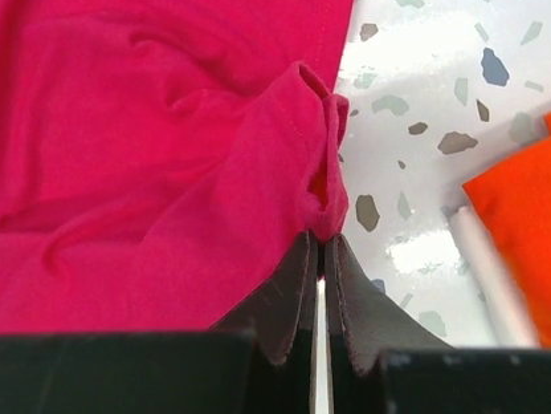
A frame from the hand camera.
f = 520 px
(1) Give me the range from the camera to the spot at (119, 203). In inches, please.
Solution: 11.5 in
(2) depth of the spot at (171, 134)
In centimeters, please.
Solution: 28.4 cm
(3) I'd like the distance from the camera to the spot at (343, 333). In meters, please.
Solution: 0.077 m
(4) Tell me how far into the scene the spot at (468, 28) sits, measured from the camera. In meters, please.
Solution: 0.263 m
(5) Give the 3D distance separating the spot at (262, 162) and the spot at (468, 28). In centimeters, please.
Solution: 13.3 cm
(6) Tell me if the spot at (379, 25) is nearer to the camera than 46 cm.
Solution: yep
